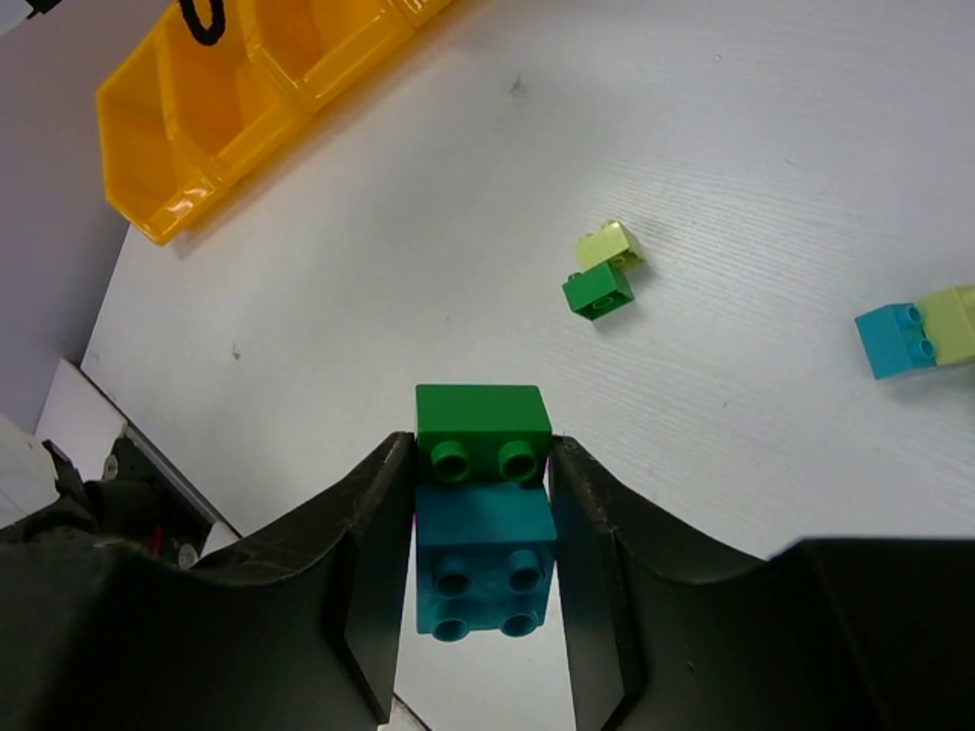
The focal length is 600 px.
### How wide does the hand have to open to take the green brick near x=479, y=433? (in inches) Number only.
1.2

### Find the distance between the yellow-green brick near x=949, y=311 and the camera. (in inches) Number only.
10.3

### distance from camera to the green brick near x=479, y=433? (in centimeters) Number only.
13.7

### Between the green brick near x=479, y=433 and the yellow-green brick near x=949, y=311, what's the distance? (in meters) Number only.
0.246

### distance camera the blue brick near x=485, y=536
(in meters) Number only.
0.129

